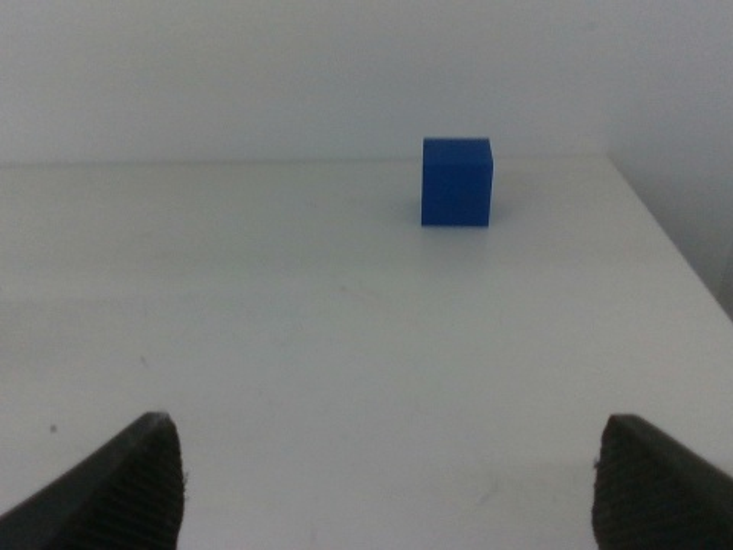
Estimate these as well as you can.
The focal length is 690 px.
the blue cube at column 455, row 182 depth: 19.7 inches.
the spot at column 692, row 459 z distance from camera: 3.9 inches.
the spot at column 651, row 507 depth: 3.9 inches.
